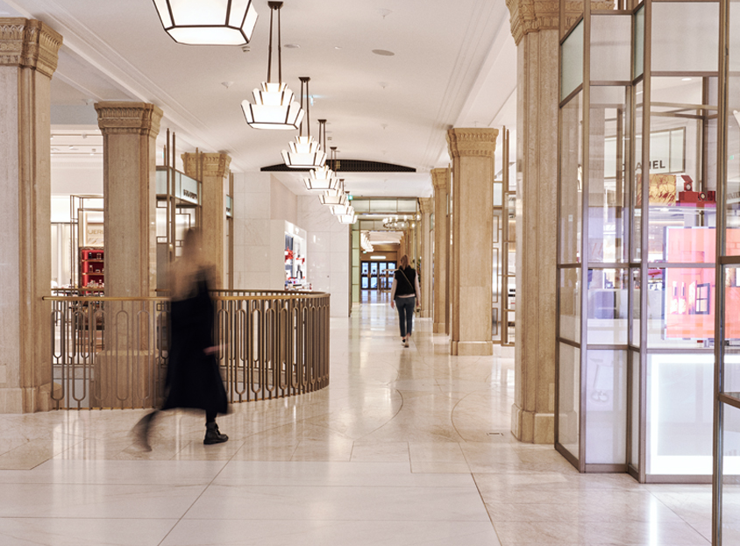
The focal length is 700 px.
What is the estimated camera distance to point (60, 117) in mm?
12300

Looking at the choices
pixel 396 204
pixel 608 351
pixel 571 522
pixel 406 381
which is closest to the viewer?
pixel 571 522

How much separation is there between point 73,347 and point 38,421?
4.53 feet

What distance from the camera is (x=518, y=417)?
5.91 m

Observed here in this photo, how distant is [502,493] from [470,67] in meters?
6.07

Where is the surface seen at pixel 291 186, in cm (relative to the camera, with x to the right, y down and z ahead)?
(-237, -263, 2127)

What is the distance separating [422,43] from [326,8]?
141cm

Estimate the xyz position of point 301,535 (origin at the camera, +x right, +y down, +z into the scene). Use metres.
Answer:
(-0.36, 1.37, 3.67)

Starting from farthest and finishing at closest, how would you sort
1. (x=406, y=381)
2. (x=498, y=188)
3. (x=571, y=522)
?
(x=498, y=188), (x=406, y=381), (x=571, y=522)

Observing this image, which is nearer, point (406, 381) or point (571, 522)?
point (571, 522)

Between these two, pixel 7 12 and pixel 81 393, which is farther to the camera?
pixel 81 393

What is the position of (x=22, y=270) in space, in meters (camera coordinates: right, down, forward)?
(-3.57, -0.03, 7.26)

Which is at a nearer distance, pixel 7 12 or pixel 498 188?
pixel 7 12

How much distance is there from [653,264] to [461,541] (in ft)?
7.49

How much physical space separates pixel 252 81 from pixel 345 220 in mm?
9609

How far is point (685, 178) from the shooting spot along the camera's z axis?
478cm

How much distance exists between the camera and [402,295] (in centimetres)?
1373

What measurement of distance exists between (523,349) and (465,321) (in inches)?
257

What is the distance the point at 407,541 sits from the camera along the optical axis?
11.9 feet

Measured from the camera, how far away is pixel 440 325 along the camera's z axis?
1707cm

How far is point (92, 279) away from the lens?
677 inches

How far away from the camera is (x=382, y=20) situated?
7482 millimetres

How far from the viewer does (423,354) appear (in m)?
12.5
